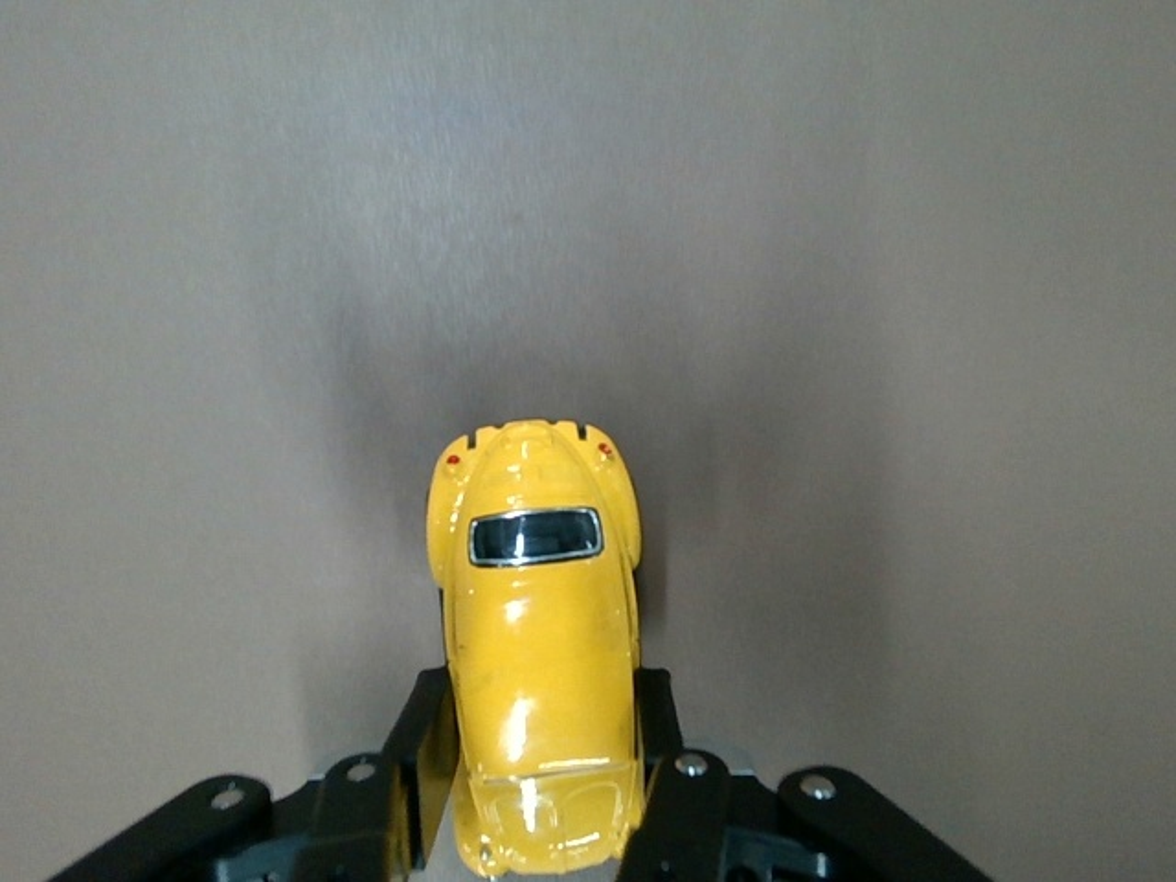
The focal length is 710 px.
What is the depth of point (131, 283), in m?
0.162
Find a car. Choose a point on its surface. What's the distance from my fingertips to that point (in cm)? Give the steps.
Where the fingertips would meet: pixel (545, 702), depth ~ 16.4 cm
Car: pixel (533, 528), depth ~ 14.8 cm
Ahead = object depth - fingertip depth = 14.8 - 16.4 = -1.6 cm
Right of the fingertips ~ -0.1 cm
Down from the fingertips ~ -4.2 cm
Distance = sqrt(ahead**2 + right**2 + down**2) = sqrt((-1.6)**2 + (-0.1)**2 + (-4.2)**2) = 4.5 cm
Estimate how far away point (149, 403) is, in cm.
16.5
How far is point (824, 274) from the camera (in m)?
0.170
